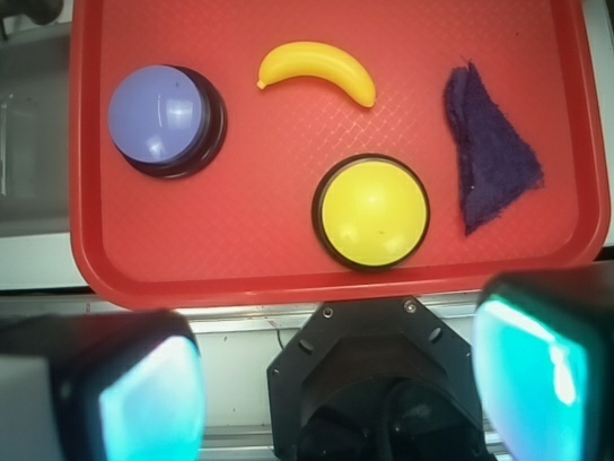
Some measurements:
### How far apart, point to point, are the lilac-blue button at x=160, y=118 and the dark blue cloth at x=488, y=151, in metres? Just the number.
0.236

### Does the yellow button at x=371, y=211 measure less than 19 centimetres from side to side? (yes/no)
Yes.

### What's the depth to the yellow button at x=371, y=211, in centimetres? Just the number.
25.2

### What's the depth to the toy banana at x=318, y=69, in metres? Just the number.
0.272

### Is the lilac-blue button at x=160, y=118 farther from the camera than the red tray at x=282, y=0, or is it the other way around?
red tray

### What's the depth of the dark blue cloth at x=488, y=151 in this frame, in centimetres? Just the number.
27.5

